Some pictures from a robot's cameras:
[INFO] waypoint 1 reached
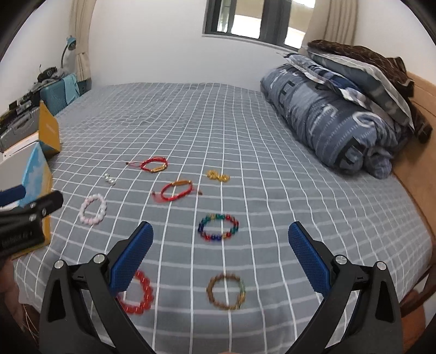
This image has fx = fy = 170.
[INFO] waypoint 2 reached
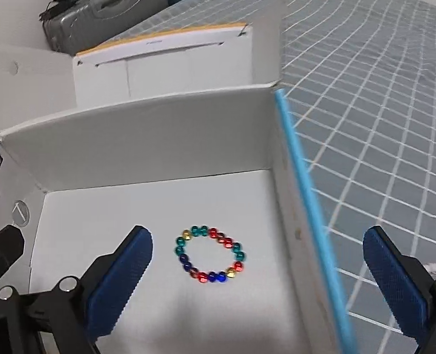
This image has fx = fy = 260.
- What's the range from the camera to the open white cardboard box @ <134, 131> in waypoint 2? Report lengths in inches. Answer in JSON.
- {"estimate_in": 9.8}
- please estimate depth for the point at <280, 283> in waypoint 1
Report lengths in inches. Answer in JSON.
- {"estimate_in": 8.5}
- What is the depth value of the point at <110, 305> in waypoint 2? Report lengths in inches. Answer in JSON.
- {"estimate_in": 3.0}
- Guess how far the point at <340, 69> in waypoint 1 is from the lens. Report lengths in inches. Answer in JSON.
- {"estimate_in": 17.1}
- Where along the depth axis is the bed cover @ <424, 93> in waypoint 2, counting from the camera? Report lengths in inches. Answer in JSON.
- {"estimate_in": 15.1}
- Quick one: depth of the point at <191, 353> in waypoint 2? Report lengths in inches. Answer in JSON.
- {"estimate_in": 8.1}
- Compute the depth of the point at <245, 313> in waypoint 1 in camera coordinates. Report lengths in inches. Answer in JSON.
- {"estimate_in": 6.9}
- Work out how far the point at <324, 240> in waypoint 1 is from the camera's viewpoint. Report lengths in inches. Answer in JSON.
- {"estimate_in": 10.8}
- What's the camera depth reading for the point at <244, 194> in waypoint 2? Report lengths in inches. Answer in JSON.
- {"estimate_in": 11.5}
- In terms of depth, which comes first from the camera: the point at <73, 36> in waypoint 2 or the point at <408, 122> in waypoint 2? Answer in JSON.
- {"estimate": "point at <408, 122> in waypoint 2"}
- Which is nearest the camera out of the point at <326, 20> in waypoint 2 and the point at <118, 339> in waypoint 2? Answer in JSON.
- {"estimate": "point at <118, 339> in waypoint 2"}
